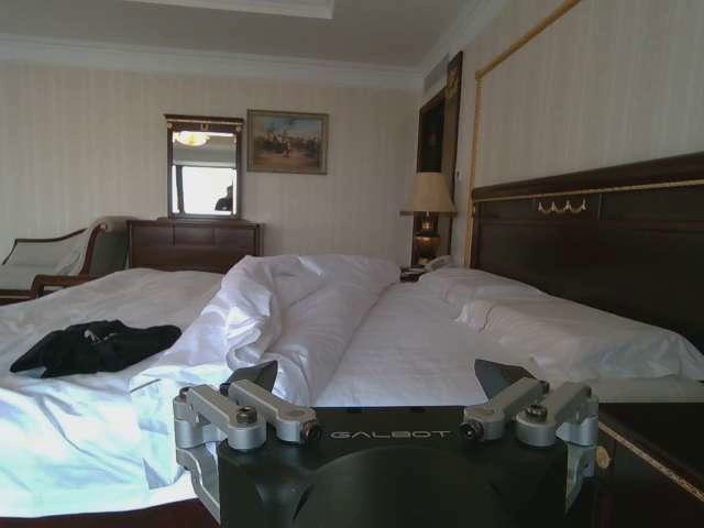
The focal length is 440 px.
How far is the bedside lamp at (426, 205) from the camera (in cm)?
330.6
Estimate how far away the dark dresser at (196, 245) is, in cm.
383.9
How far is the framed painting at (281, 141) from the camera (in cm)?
435.0
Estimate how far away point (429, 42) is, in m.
3.732
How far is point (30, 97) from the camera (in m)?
3.973
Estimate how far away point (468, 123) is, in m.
3.125
